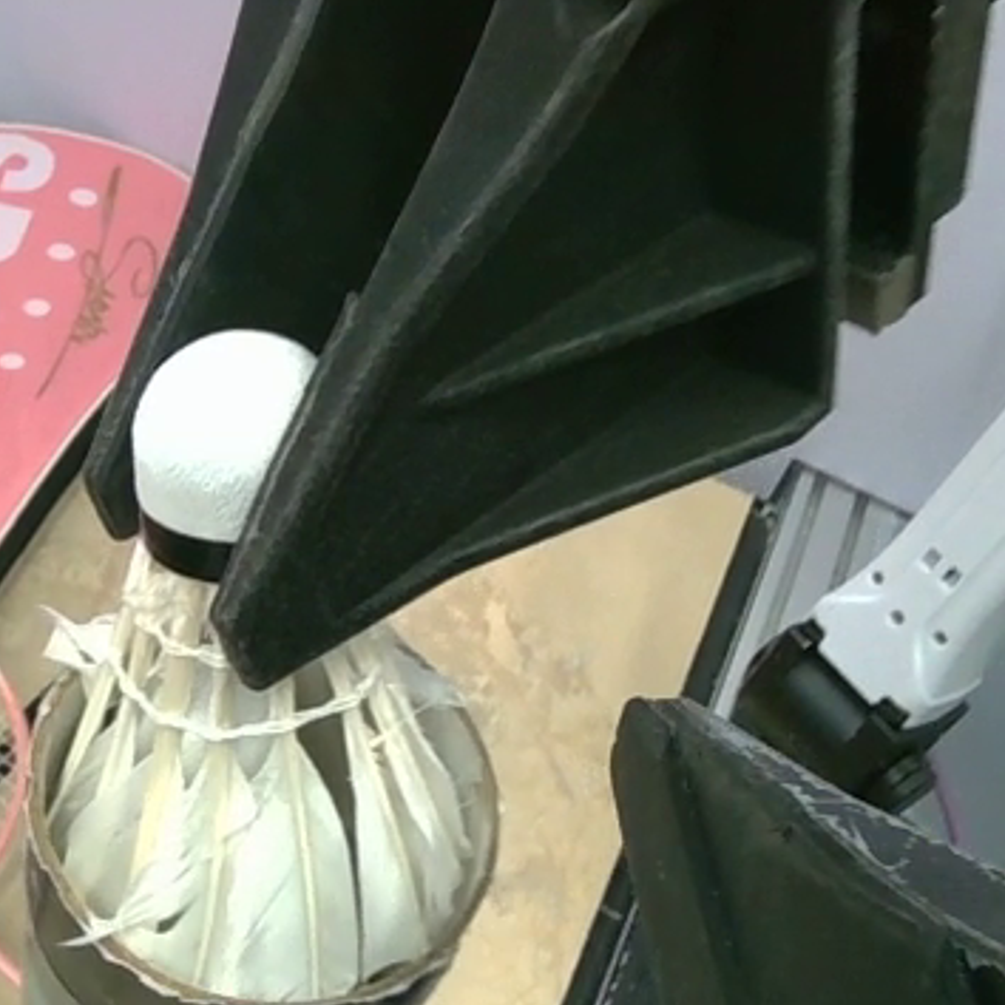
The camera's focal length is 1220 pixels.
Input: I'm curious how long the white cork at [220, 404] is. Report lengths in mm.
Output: My estimate is 25mm.
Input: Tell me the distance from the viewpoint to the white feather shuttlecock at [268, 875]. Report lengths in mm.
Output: I'd say 153mm.
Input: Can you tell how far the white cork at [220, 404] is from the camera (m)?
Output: 0.138m or so.
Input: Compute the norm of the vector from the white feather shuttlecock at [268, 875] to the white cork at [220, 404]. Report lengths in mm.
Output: Roughly 60mm in a straight line.
